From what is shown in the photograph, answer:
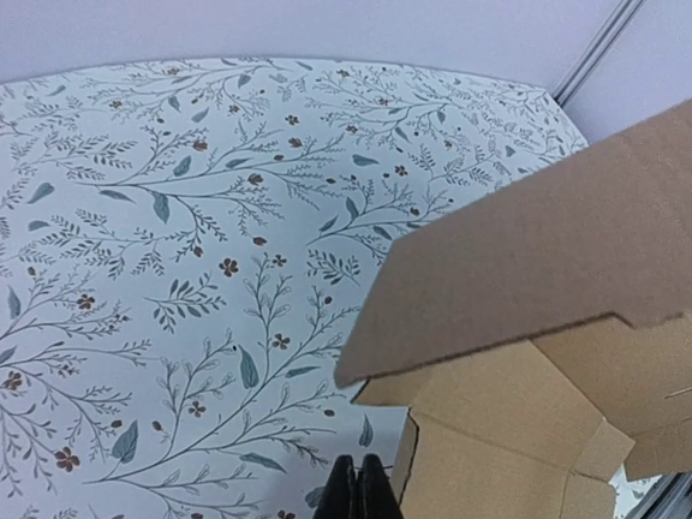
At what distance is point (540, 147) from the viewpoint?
0.612m

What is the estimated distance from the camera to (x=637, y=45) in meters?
0.597

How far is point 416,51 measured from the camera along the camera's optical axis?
0.598 meters

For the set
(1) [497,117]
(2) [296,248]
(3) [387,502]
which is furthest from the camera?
(1) [497,117]

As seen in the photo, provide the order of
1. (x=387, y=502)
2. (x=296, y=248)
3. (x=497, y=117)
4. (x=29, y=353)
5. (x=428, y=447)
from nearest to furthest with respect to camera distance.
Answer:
1. (x=387, y=502)
2. (x=428, y=447)
3. (x=29, y=353)
4. (x=296, y=248)
5. (x=497, y=117)

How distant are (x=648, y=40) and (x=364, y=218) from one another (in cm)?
71.2

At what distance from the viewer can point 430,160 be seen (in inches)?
19.57

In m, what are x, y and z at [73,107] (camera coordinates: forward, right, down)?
(0.384, -0.318, -0.177)

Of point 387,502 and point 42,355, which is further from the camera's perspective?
point 42,355

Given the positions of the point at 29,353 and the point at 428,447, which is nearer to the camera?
the point at 428,447

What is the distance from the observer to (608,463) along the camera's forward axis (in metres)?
0.297

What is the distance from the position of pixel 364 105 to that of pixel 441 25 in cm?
21.1

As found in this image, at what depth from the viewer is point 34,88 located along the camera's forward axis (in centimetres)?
38.1

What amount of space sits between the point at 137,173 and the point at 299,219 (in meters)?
0.170

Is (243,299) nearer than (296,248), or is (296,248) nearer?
(243,299)

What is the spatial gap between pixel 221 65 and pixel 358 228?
29.9 cm

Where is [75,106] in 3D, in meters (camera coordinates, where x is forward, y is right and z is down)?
(0.384, -0.317, -0.178)

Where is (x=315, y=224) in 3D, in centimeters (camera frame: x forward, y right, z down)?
(39.4, -3.0, -3.4)

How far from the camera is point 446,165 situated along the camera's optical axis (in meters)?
0.503

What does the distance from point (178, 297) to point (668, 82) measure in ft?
2.850

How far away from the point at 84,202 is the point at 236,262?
0.162 metres

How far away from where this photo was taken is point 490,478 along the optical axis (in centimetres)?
20.2

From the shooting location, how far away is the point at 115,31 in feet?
1.315
